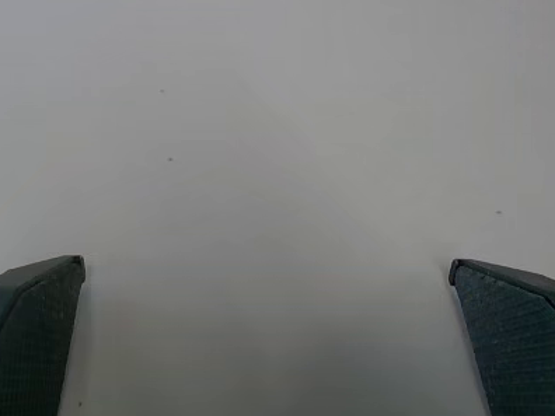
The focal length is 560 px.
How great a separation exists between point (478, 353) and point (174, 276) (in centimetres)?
5.5

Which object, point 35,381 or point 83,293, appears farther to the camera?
point 83,293

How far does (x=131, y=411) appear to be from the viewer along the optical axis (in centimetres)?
8.7

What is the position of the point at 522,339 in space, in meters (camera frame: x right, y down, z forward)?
(0.034, 0.019, 0.081)

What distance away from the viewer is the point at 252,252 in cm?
11.1

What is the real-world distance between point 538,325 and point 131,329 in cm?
6.5

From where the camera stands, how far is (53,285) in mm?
79

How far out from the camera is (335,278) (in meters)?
0.109

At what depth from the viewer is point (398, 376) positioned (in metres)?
0.097

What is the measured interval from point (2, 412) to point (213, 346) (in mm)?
40

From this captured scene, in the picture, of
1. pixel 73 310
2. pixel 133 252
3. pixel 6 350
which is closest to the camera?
pixel 6 350

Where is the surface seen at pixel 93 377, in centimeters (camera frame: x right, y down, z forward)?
(-3.1, 2.9, 9.0)

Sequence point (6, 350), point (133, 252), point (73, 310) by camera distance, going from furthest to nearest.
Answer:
point (133, 252) → point (73, 310) → point (6, 350)

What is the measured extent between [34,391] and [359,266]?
6.5cm

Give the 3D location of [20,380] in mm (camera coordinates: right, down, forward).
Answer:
(-33, 22, 67)

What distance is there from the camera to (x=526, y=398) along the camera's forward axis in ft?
0.256

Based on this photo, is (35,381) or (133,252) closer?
(35,381)

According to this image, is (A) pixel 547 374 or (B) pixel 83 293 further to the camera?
(B) pixel 83 293

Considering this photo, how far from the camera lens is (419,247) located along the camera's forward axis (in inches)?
4.60

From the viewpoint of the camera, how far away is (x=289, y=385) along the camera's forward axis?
9.3 cm

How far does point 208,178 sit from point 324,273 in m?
0.035

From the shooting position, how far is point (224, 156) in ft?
0.425
